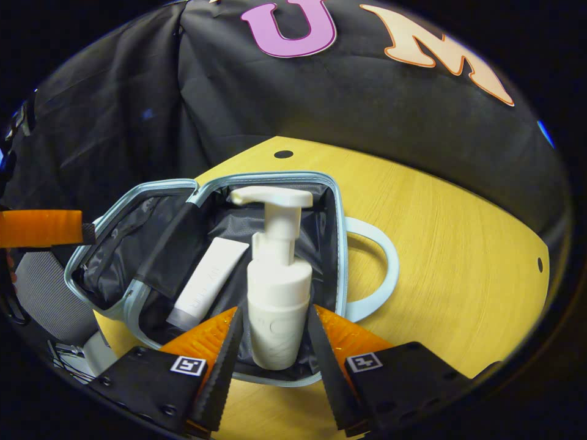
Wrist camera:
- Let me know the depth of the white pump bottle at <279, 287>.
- 102 mm
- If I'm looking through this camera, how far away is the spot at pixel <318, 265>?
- 249 mm
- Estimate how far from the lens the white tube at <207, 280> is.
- 210 mm
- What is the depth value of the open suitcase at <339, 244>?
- 216 mm
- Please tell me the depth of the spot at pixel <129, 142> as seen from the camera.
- 453 mm
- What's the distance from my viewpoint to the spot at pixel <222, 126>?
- 625 mm
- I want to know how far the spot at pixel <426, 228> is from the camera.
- 290 mm
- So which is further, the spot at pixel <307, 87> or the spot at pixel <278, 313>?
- The spot at pixel <307, 87>
